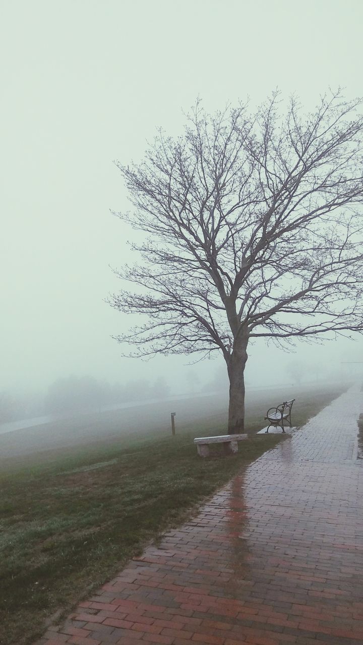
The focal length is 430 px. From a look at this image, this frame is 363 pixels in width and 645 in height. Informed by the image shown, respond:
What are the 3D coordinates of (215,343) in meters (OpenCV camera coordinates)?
(1.06, 0.68, 13.70)

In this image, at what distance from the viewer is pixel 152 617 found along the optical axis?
11.6 ft

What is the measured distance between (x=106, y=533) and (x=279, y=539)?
2089mm

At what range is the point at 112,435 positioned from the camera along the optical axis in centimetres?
3416

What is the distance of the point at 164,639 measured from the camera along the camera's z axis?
322 centimetres

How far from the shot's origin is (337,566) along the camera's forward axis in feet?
14.2

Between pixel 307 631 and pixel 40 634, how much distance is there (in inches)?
80.4

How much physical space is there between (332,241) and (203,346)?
16.3 feet

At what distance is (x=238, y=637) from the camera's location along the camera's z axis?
3207 millimetres

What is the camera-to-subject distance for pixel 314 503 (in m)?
6.40

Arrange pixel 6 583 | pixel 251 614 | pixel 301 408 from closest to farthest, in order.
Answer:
pixel 251 614 → pixel 6 583 → pixel 301 408

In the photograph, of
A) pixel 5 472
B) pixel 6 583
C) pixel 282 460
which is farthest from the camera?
pixel 5 472

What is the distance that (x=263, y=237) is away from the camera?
11797mm

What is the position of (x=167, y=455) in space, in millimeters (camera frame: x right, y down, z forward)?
(-368, 3406, 11125)

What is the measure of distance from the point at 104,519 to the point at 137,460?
5.19m

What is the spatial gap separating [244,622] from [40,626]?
163 cm

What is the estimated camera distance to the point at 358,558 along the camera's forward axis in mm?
4496

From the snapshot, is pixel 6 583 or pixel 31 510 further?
pixel 31 510

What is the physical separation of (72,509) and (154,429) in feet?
85.7

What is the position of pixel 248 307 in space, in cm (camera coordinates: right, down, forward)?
(203, -45, 1312)

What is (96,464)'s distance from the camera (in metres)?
12.1

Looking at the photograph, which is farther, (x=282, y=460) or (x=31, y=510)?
(x=282, y=460)

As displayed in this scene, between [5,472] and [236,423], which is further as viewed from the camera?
[5,472]
